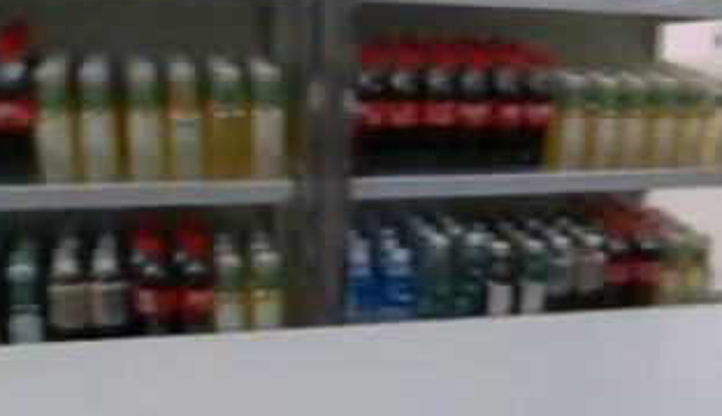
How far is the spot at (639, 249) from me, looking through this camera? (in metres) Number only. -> 1.661
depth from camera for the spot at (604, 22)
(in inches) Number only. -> 74.5
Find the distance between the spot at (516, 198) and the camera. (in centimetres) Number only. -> 184.5
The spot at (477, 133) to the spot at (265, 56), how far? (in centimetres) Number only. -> 47.7
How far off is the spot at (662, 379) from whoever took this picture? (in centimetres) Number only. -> 56.6
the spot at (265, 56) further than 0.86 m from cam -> yes
